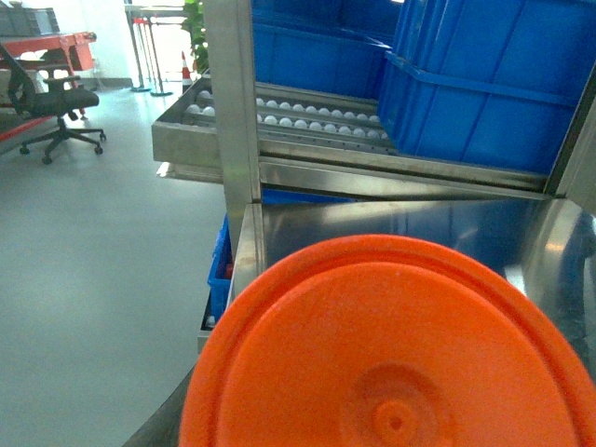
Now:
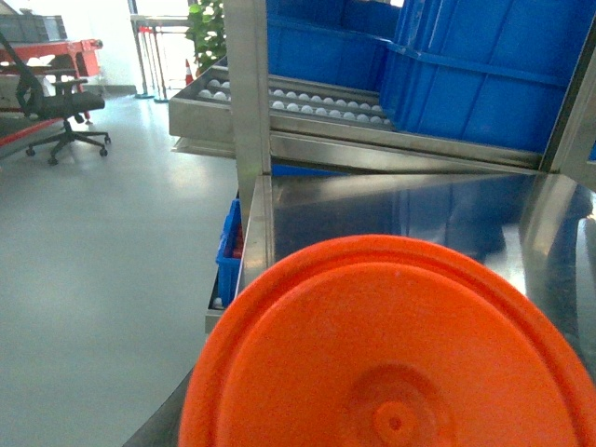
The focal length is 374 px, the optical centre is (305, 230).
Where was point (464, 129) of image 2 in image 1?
[465, 151]
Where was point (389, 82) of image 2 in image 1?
[387, 94]
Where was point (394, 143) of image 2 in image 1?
[391, 167]
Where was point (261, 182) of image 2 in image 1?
[250, 213]
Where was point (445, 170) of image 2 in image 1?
[445, 196]
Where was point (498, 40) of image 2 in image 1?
[502, 58]
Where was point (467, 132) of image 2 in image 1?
[469, 154]
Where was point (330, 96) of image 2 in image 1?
[325, 105]
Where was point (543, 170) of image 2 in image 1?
[548, 194]
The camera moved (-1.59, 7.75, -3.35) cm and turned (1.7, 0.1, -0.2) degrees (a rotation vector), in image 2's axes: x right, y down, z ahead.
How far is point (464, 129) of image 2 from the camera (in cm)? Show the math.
In image 1: (465, 151)
Lens distortion: small
Without the rotation = (465, 151) rotated by (-1.7, -0.1, 0.2) degrees = (464, 163)
Disparity in y = 163 − 129 = 34 px
Pixels from centre = 163 − 230 = -67 px
Depth = (focal length × move down − pixels from centre × move ahead) / disparity = (374 × 7.75 − (-67) × (-3.35)) / 34 = (2898.5 − 224.45) / 34 = 2674.05 / 34 = 78.6 cm
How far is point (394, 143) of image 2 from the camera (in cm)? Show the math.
In image 1: (391, 167)
Lens distortion: small
Without the rotation = (391, 167) rotated by (-1.7, -0.1, 0.2) degrees = (390, 179)
Disparity in y = 179 − 143 = 36 px
Pixels from centre = 179 − 230 = -51 px
Depth = (focal length × move down − pixels from centre × move ahead) / disparity = (374 × 7.75 − (-51) × (-3.35)) / 36 = (2898.5 − 170.85) / 36 = 2727.65 / 36 = 75.8 cm
